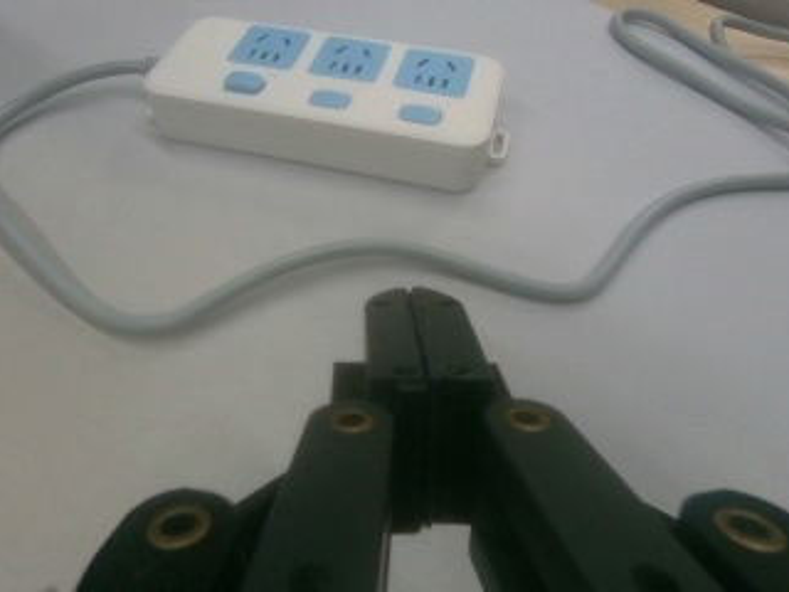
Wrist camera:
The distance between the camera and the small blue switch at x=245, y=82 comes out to twenty-five centimetres.
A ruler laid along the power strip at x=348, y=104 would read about sixteen centimetres.
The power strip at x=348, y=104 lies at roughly twenty-four centimetres from the camera.
